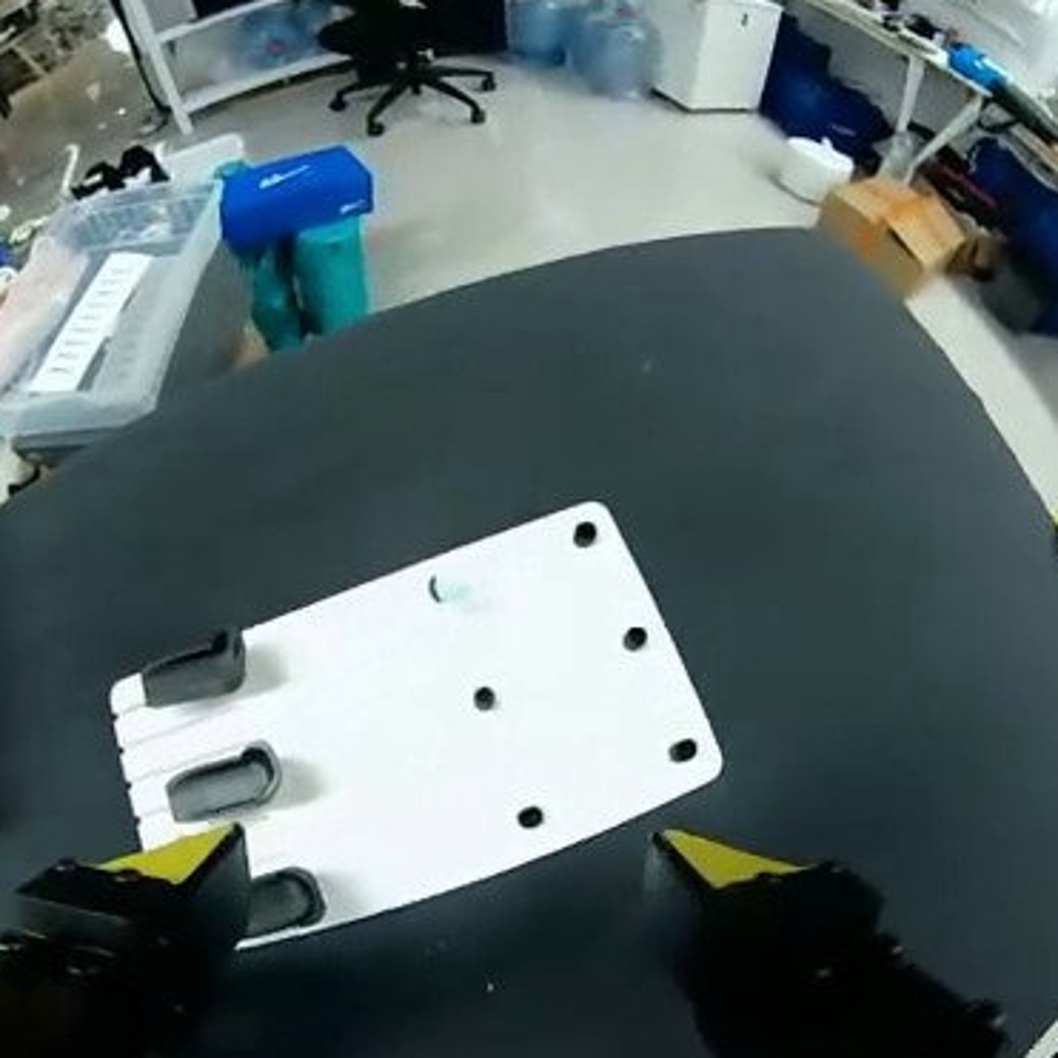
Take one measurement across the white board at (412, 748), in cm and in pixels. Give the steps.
Actual size ≈ 15.8 cm
Edges: (351, 592), (466, 884)
Size in pixels = √((466 − 351)² + (884 − 592)²) = 314 px
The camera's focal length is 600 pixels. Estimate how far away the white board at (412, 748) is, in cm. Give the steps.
Depth = focal length × actual size / size in pixels = 600 × 15.8 / 314 = 30.2 cm
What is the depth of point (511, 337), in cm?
37.1
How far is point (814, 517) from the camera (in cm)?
31.4
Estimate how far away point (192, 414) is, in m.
0.375
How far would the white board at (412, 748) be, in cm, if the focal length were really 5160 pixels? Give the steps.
Depth = focal length × actual size / size in pixels = 5160 × 15.8 / 314 = 259.6 cm
